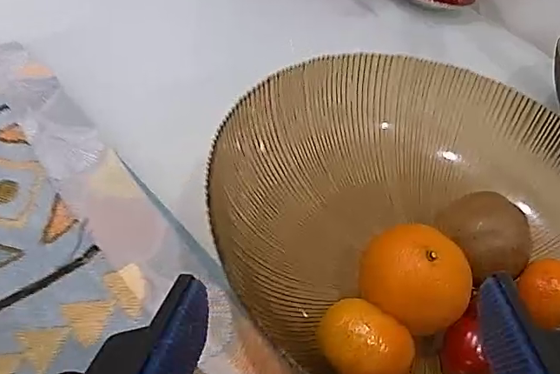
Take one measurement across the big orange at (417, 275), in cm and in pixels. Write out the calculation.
Actual size ≈ 5.8 cm
Endpoints: (369, 241), (465, 310)
Size in the image = √((465 − 369)² + (310 − 241)²) = 118 px
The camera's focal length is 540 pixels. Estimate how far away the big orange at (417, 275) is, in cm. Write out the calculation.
Depth = focal length × actual size ÷ size in the image = 540 × 5.8 ÷ 118 = 26.5 cm
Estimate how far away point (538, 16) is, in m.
0.628
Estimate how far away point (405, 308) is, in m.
0.241
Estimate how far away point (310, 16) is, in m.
0.534
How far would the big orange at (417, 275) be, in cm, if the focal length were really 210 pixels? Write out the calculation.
Depth = focal length × actual size ÷ size in the image = 210 × 5.8 ÷ 118 = 10.3 cm
